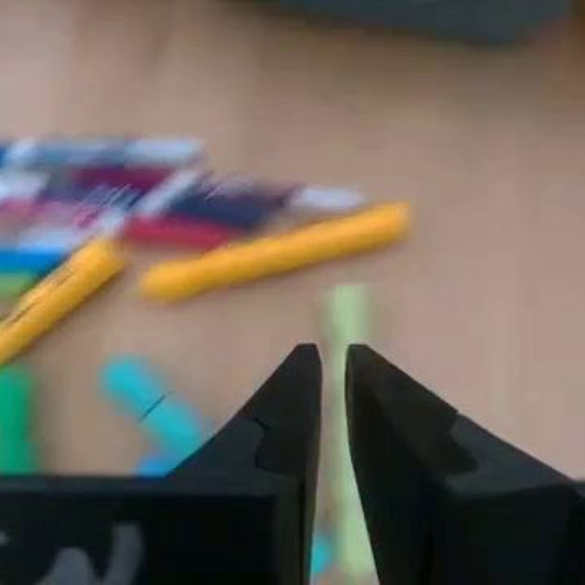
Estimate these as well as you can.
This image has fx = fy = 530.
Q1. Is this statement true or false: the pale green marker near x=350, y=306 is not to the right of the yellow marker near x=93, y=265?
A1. false

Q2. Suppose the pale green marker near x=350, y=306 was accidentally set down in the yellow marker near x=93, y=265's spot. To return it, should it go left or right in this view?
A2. right

